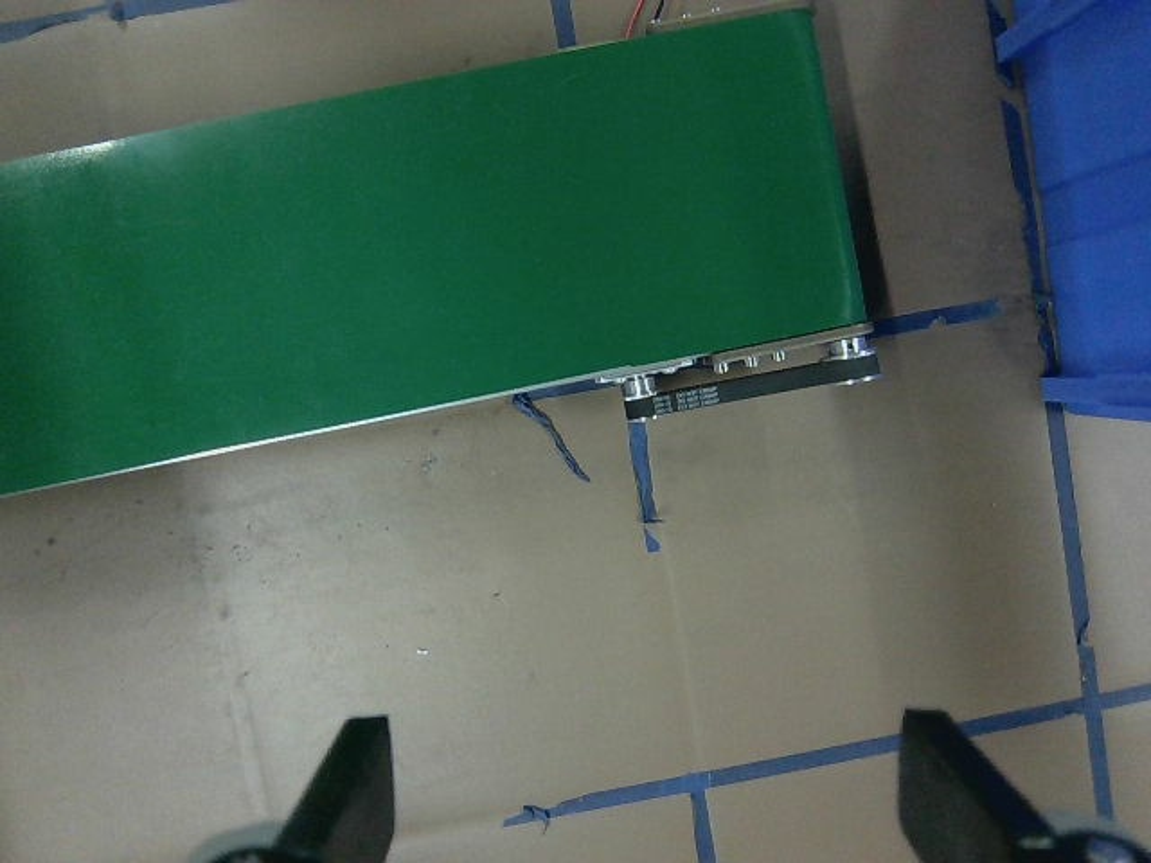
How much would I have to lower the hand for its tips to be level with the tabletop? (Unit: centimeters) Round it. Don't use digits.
Thirty-one centimetres.
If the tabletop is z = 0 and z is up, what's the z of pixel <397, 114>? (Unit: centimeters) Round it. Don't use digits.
Seven centimetres.
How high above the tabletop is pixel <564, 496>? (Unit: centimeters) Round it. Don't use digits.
Zero centimetres.
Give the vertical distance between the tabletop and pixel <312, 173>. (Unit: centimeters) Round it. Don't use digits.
Seven centimetres.
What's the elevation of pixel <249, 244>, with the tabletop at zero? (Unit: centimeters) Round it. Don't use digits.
Seven centimetres.
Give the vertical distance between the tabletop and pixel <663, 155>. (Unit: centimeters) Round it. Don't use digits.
Seven centimetres.
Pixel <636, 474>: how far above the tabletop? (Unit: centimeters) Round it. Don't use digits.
Zero centimetres.
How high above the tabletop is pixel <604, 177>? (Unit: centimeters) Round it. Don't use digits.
Seven centimetres.
